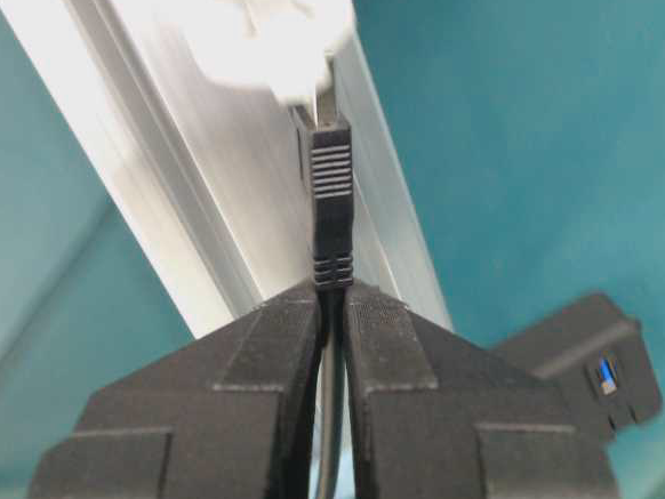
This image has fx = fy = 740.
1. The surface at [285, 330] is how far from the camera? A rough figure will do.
11 cm
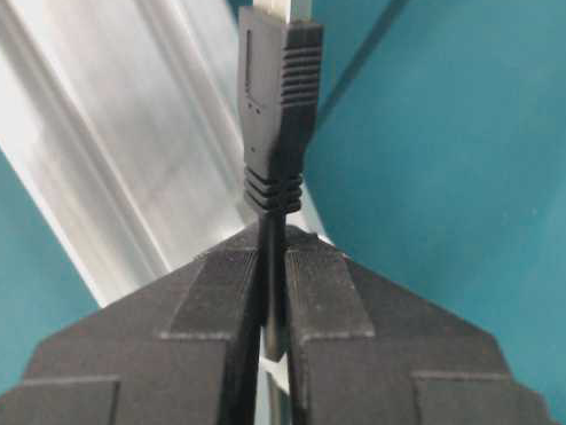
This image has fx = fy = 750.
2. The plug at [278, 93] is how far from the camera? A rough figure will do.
13 cm
